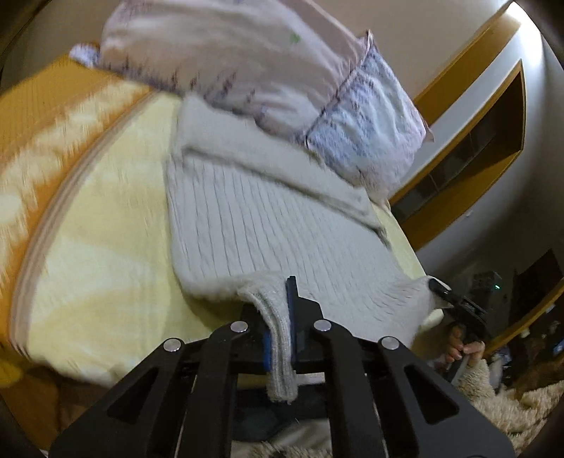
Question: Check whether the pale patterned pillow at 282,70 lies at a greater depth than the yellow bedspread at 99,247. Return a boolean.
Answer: True

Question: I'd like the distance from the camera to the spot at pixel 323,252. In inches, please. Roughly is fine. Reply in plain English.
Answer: The spot at pixel 323,252 lies at roughly 11 in from the camera.

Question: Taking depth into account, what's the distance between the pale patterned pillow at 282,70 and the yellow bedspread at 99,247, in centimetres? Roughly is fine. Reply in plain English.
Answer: The pale patterned pillow at 282,70 and the yellow bedspread at 99,247 are 43 cm apart.

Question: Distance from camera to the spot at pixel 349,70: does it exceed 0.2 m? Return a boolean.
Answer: True

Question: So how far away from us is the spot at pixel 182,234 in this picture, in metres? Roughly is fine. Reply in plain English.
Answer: In this image, the depth of the spot at pixel 182,234 is roughly 0.16 m.

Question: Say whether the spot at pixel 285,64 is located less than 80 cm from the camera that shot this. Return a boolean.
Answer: True

